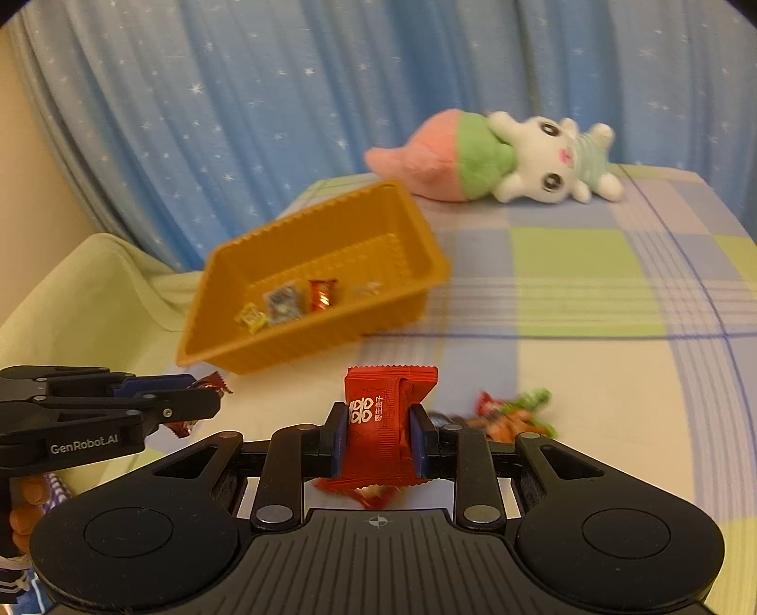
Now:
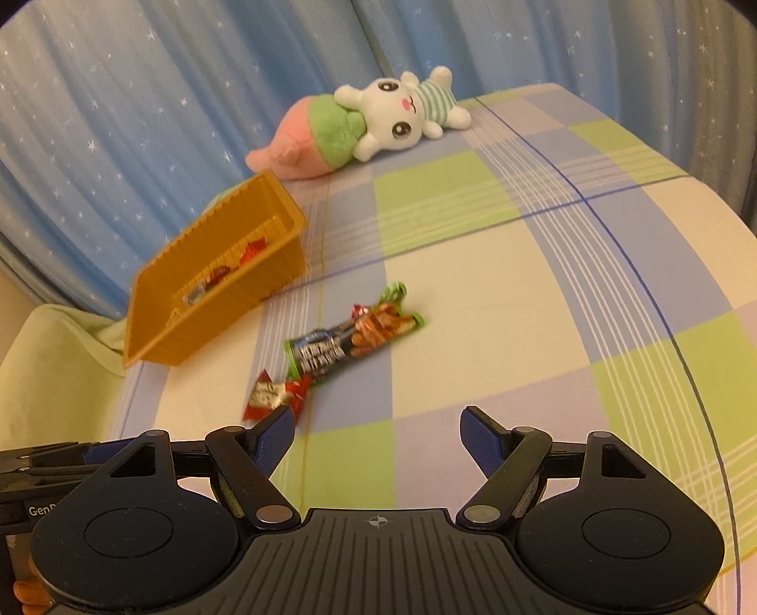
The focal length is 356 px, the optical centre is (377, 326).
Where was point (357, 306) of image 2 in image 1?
[486, 396]
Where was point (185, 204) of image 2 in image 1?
[282, 178]
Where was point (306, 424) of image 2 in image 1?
hidden
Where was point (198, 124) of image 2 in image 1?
[319, 99]
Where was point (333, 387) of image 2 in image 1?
[434, 482]
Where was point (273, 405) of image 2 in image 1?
[366, 492]
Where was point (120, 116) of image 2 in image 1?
[234, 66]
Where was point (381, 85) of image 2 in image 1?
[542, 126]
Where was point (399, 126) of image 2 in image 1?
[551, 177]
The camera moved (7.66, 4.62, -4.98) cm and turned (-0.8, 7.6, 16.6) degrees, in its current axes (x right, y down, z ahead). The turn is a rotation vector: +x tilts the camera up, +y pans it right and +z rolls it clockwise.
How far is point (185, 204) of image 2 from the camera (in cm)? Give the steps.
Match in image 1: (282, 178)
Lens distortion: too large to triangulate
Depth ≈ 82.6 cm
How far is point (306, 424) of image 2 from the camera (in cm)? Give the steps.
Match in image 1: hidden, so can't triangulate
Depth ≈ 28.0 cm
